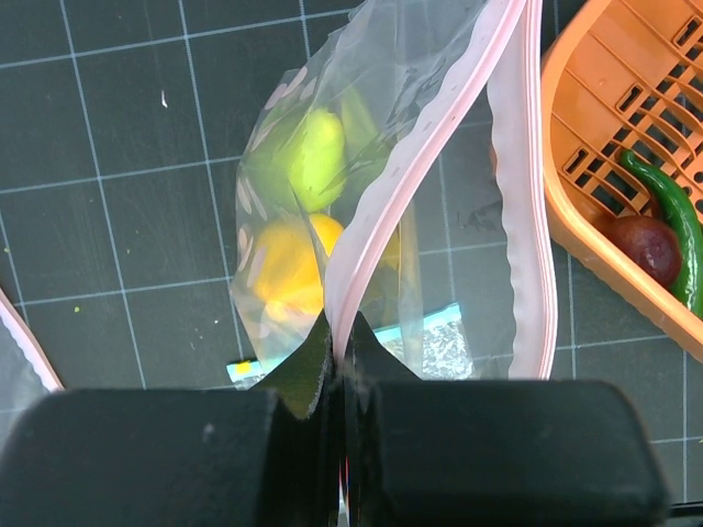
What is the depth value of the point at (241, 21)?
36.8 cm
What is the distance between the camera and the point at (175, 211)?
39.7 cm
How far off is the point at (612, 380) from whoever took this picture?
41.1 cm
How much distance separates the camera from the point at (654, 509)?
2.9 cm
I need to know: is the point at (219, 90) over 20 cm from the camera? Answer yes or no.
Yes
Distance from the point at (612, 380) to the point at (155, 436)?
47.2 cm
